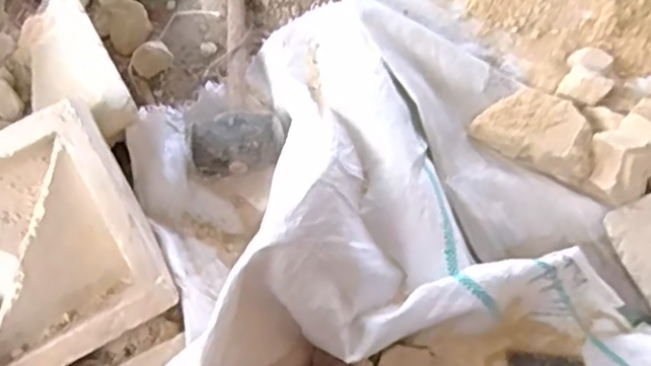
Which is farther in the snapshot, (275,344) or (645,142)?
(645,142)

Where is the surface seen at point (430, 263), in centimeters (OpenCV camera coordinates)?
(9.3, 7.2, 65.1)

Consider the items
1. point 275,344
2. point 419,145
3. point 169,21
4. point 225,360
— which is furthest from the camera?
point 169,21

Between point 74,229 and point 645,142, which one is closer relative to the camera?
point 74,229

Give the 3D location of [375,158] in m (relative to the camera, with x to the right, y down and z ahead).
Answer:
(0.047, -0.024, 0.672)

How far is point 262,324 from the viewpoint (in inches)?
23.11

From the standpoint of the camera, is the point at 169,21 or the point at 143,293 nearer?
the point at 143,293

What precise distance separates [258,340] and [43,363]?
0.181 meters

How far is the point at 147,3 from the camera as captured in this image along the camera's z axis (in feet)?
2.654

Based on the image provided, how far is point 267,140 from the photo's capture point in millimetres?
676

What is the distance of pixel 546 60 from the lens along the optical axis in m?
0.832

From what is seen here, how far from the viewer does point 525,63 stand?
82.8cm

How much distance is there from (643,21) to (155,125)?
0.586 meters

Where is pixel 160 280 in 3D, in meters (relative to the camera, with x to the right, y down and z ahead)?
(-0.141, 0.083, 0.588)

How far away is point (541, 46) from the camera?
0.840m

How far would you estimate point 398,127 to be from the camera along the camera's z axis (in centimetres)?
68.1

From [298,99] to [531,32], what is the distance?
0.308 metres

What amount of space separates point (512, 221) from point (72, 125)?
1.416ft

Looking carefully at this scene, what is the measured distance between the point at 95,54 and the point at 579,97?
1.689 ft

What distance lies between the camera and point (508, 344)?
2.239ft

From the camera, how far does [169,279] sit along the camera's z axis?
0.604 metres

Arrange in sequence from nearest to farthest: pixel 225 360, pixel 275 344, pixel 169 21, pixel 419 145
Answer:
pixel 225 360, pixel 275 344, pixel 419 145, pixel 169 21

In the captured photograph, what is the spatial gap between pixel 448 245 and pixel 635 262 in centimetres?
18.5
